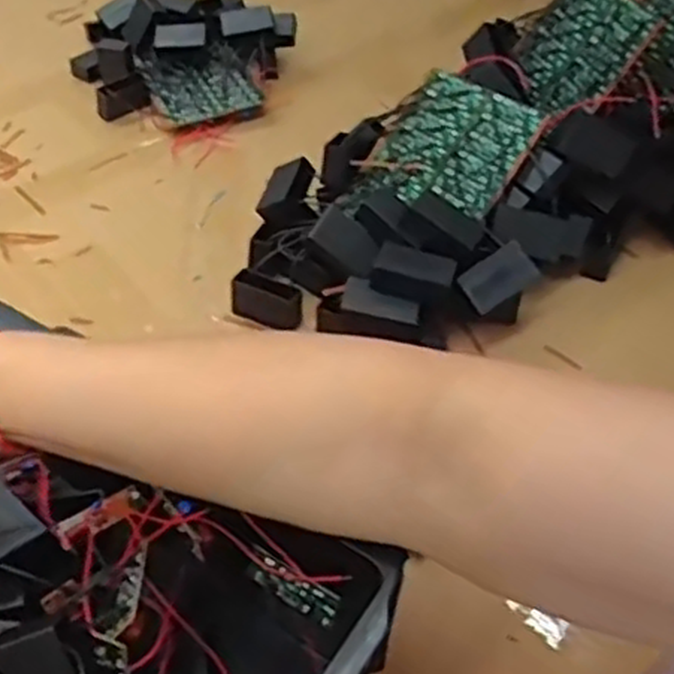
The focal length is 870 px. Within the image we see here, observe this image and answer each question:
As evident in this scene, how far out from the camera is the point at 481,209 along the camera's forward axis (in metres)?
0.58

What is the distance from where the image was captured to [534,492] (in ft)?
1.00

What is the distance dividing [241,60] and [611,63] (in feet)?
1.21

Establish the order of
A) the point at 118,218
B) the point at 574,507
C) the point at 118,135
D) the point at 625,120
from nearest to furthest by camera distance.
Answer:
the point at 574,507 < the point at 625,120 < the point at 118,218 < the point at 118,135

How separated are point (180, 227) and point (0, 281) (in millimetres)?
138

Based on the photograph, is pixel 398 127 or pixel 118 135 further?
pixel 118 135

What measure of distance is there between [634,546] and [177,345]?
172mm

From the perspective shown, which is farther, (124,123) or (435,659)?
(124,123)

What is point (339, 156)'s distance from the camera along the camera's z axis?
0.60 metres

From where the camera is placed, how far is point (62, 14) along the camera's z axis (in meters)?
0.93

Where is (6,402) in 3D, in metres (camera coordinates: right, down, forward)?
(-0.126, 0.025, 0.326)

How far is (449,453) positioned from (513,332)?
0.958ft

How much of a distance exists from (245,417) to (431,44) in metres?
0.79

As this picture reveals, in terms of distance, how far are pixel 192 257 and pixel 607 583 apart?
417 mm

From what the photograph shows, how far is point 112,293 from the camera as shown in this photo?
23.82 inches

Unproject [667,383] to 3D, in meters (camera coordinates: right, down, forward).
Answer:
(0.247, 0.034, 0.670)

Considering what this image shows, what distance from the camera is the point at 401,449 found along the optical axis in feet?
1.04

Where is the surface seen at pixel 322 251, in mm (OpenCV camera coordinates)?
(-10, -56, 568)

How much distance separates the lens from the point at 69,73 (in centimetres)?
81.7

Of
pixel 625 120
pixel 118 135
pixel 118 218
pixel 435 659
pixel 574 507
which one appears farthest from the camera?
pixel 118 135

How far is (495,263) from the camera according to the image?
0.56 metres

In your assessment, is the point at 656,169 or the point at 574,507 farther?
the point at 656,169

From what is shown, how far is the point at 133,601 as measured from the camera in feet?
1.17
